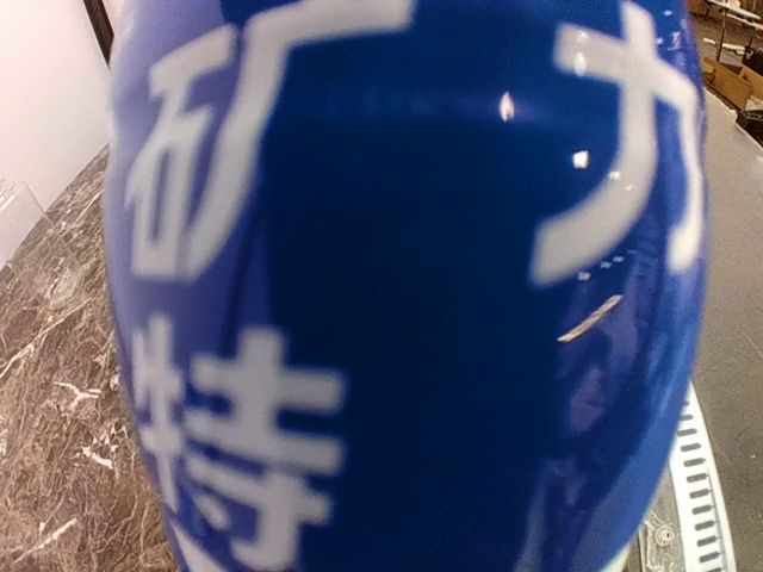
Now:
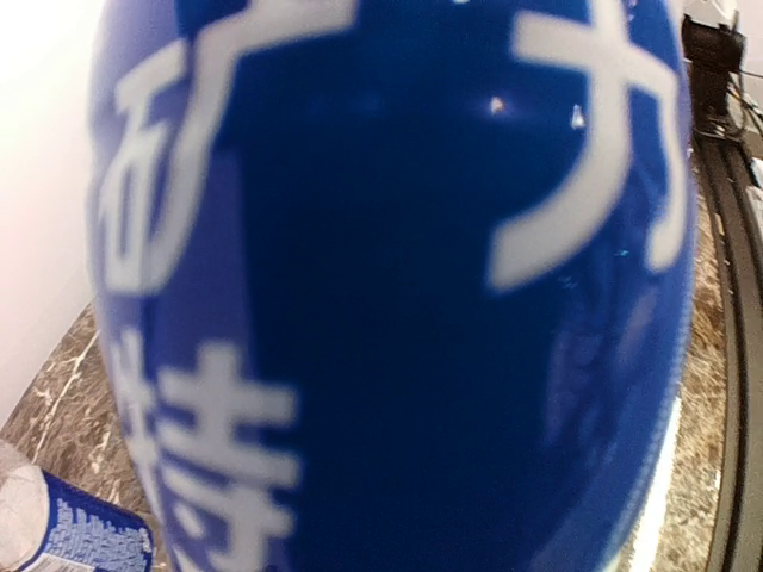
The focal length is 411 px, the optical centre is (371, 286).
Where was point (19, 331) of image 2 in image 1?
out of view
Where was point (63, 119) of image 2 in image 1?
out of view
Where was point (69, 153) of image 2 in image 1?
out of view
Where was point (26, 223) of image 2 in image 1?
out of view
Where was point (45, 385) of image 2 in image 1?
out of view
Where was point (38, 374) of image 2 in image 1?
out of view
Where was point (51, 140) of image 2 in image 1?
out of view
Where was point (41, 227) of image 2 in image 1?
out of view
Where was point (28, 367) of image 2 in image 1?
out of view
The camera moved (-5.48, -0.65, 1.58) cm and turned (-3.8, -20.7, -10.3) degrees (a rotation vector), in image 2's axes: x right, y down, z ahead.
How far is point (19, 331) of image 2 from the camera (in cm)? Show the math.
In image 1: out of view, so can't triangulate
Estimated depth ≈ 42.0 cm
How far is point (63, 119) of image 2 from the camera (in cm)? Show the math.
In image 1: out of view, so can't triangulate
Estimated depth ≈ 42.7 cm
